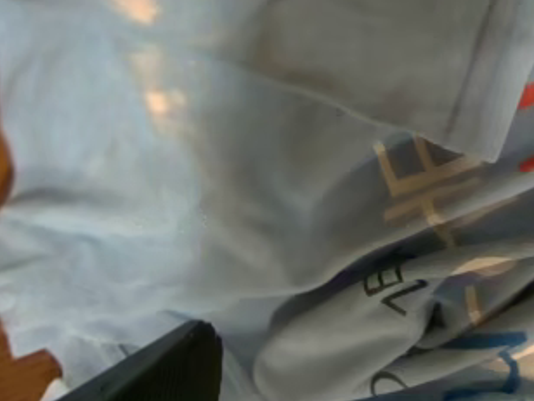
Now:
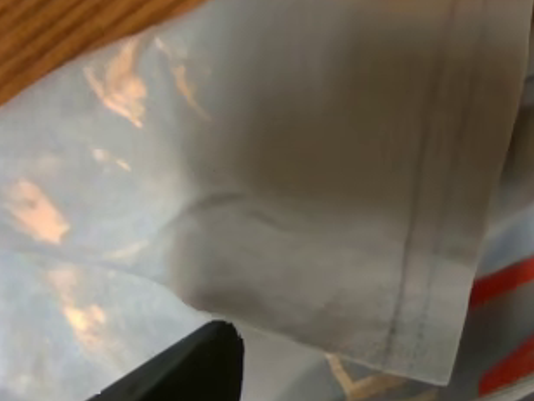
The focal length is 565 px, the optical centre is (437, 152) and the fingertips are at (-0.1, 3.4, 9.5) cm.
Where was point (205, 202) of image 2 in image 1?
out of view
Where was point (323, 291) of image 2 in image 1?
[395, 75]
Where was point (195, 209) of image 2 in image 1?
out of view
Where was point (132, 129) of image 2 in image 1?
out of view
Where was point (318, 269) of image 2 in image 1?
[392, 55]
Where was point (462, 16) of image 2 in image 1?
out of view
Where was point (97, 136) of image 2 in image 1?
out of view
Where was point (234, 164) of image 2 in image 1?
out of view
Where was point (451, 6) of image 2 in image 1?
out of view
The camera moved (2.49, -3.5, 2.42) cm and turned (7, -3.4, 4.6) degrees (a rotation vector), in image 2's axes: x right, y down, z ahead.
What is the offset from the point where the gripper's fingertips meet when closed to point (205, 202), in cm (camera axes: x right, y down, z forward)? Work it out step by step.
Match in image 1: out of view, so can't triangulate
Depth by eye ≈ 14.1 cm
Right of the camera = (x - centre x) · depth / focal length = (205 - 437) · 14.1 / 565 = -5.8 cm
Down from the camera = (y - centre y) · depth / focal length = (202 - 152) · 14.1 / 565 = 1.2 cm
Offset = (right, down, depth) - fingertips = (-5.8, 1.2, 14.1) - (-0.1, 3.4, 9.5) = (-5.7, -2.2, 4.6) cm
Is that point where the fingertips would close? no
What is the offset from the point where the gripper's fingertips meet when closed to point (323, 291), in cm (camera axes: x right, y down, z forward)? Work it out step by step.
Match in image 1: (395, 75)
Lens distortion: small
Corrected for the turn = (395, 75) rotated by (-7, 3.4, -4.6) degrees = (426, 147)
Shift in y = 147 - 291 = -144 px
Pixels from centre = 147 - 152 = -5 px
Depth = (focal length · move down - pixels from centre · move ahead) / shift = (565 · (-3.5) - (-5) · 2.42) / (-144) = (-1977.5 - (-12.1)) / (-144) = -1965.4 / (-144) = 13.6 cm
Right of the camera = (x - centre x) · depth / focal length = (323 - 437) · 13.6 / 565 = -2.7 cm
Down from the camera = (y - centre y) · depth / focal length = (291 - 152) · 13.6 / 565 = 3.3 cm
Offset = (right, down, depth) - fingertips = (-2.7, 3.3, 13.6) - (-0.1, 3.4, 9.5) = (-2.6, -0.1, 4.1) cm
Is that point where the fingertips would close? no
